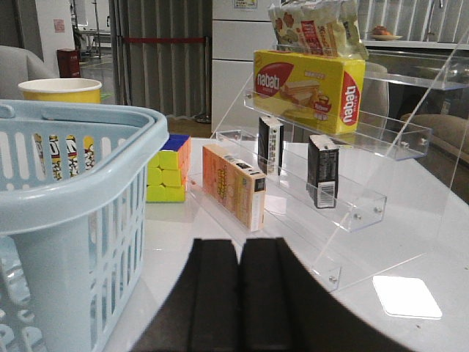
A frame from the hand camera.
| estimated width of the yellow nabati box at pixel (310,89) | 9.0 cm |
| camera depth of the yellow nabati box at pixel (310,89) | 47.7 cm |
